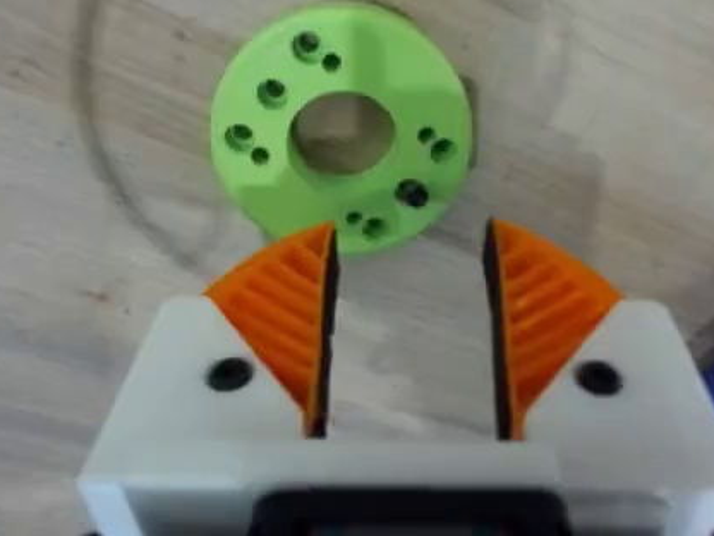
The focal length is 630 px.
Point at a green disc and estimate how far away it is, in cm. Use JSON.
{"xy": [342, 47], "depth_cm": 19.7}
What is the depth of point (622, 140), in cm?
24.1
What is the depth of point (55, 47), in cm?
20.8
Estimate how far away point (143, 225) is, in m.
0.240
